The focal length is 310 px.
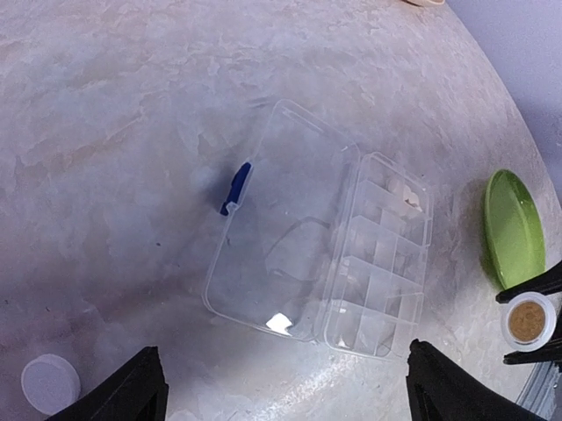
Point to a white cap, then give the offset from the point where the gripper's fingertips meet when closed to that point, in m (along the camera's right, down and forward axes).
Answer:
[49, 382], offset (-0.107, 0.028, 0.003)

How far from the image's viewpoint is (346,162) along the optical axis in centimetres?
21.0

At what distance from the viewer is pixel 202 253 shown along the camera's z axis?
0.156 metres

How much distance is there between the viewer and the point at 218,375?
0.462 ft

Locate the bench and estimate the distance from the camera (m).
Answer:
(106, 132), 0.152 m

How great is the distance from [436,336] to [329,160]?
0.155 meters

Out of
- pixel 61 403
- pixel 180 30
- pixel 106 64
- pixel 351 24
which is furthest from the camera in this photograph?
pixel 351 24

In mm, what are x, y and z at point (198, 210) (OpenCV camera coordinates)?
(-45, -1, 161)

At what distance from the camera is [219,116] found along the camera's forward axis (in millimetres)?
182

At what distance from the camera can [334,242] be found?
0.618ft

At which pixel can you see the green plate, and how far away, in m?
[514, 228], 0.281 m

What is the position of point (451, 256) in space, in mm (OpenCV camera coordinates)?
(141, 38, 230)

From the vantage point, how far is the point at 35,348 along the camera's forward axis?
10.8 cm

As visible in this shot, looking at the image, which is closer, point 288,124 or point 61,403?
point 61,403

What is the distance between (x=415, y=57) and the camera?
299 mm

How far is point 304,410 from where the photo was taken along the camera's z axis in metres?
0.151

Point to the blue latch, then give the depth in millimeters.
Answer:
[235,188], 167 millimeters

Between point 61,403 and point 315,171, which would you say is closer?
point 61,403

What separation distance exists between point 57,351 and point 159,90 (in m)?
0.157

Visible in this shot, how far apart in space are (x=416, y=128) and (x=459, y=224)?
9.5 cm

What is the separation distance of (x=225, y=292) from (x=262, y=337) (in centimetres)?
3.1
